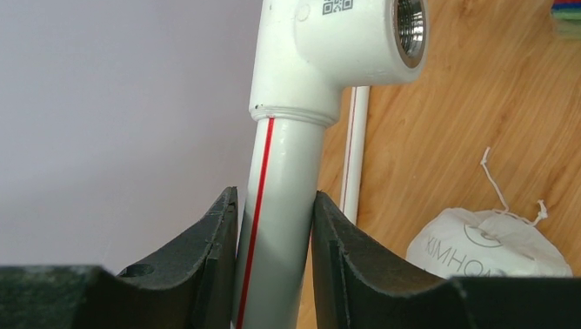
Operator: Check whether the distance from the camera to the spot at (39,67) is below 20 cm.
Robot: Nope.
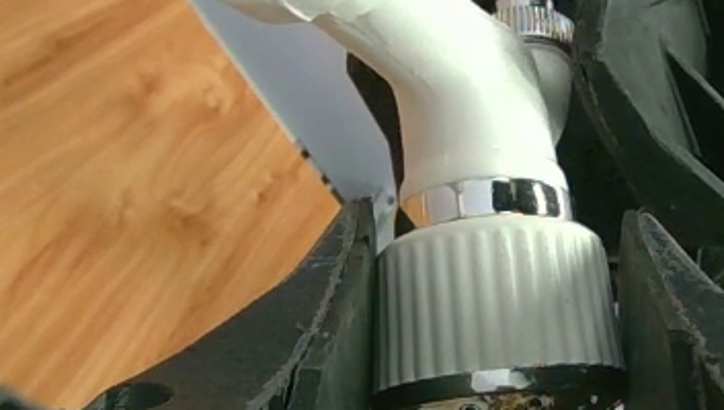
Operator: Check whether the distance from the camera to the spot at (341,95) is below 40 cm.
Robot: Nope.
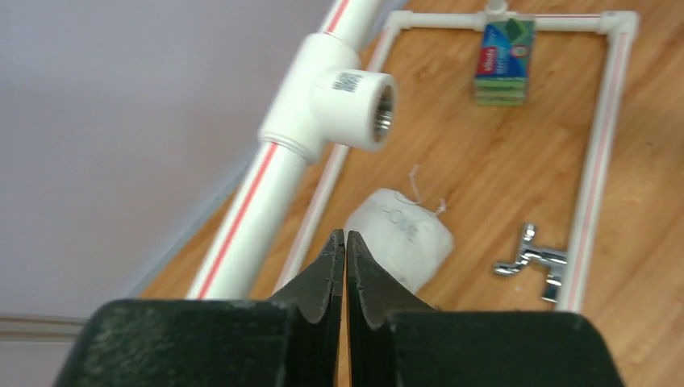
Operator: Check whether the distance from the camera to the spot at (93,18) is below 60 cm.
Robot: Yep.
